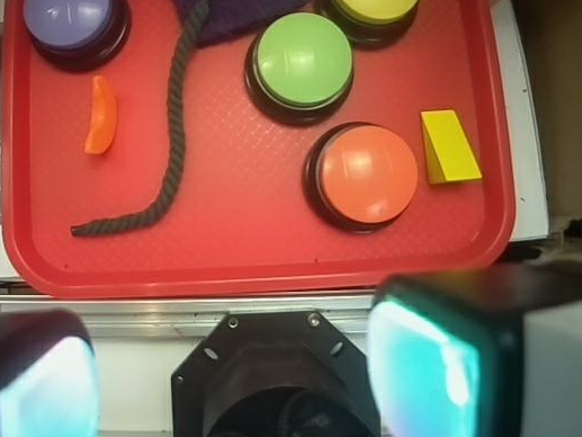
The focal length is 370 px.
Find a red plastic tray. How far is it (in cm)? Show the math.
Position in the image: (240, 233)
Opposite edges: (2, 123), (501, 96)
Apparent span = √((501 − 2)² + (123 − 96)²) = 500 px
Real span ≈ 43.9 cm
Depth = focal length × real span ÷ apparent span = 370 × 43.9 ÷ 500 = 32.5 cm
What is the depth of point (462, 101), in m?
0.327
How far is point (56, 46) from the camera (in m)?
0.300
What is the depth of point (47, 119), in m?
0.323
